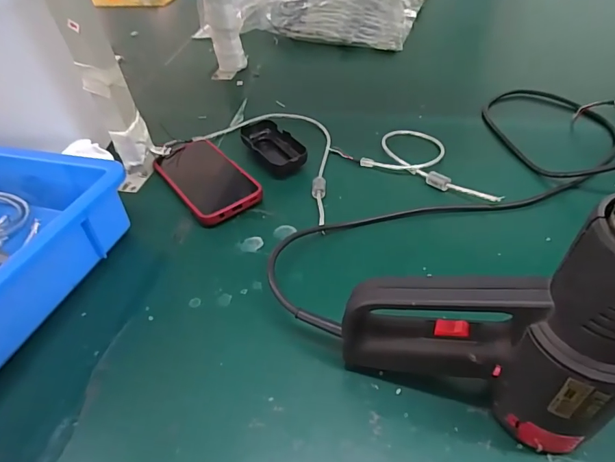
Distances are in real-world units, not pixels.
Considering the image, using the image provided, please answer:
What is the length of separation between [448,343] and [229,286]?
215mm

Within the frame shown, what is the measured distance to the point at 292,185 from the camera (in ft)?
1.702

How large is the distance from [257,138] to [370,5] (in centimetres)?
43.2

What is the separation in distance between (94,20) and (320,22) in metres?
0.471

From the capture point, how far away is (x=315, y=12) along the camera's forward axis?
2.672 ft

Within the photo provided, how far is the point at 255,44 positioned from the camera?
2.729 ft

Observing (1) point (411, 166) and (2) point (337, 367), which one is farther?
(1) point (411, 166)

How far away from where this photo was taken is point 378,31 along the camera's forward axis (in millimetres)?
773

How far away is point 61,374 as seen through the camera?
13.75 inches

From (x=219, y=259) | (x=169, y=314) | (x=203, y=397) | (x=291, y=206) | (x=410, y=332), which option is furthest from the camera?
(x=291, y=206)

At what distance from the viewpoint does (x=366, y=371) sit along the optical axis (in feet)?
1.111

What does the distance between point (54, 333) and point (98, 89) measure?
26.7cm

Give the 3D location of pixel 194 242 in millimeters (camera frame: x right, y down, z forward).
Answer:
(-125, 13, 462)

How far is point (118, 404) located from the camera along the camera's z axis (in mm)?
332

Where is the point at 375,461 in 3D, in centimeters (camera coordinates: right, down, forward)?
(4.8, 16.2, 29.2)

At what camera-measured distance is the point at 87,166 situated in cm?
43.5

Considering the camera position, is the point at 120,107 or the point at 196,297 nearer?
the point at 196,297

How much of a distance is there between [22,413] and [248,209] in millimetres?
279

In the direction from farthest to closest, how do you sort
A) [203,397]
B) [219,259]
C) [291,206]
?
[291,206], [219,259], [203,397]

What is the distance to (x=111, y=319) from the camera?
1.280 feet

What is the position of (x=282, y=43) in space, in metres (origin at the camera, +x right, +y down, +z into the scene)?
(-0.050, -0.371, 0.826)

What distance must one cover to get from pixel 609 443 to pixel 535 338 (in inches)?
5.03

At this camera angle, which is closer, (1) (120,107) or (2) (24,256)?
(2) (24,256)
